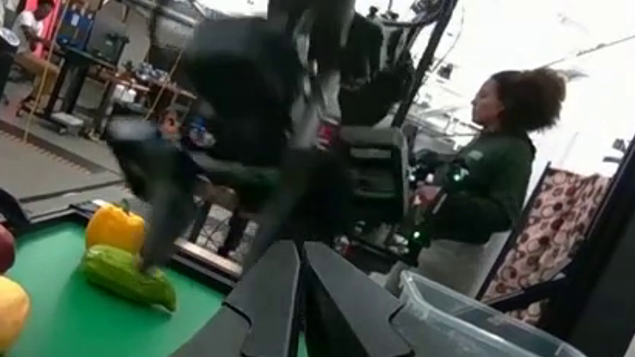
Can you tell how far the surface at (98, 116) is from the camera? -> 5.47 meters.
Can you tell how far the surface at (90, 40) is from the camera? -> 5.21 meters.
Can you tell how far the surface at (566, 13) is from the camera? -> 4.34 meters.
Can you tell how far the surface at (203, 119) is from the camera? -> 0.29 meters.
Can you tell how far the surface at (329, 164) is from the camera? -> 0.27 meters.
Can you tell how far the surface at (433, 254) is from the camera? -> 2.16 meters.
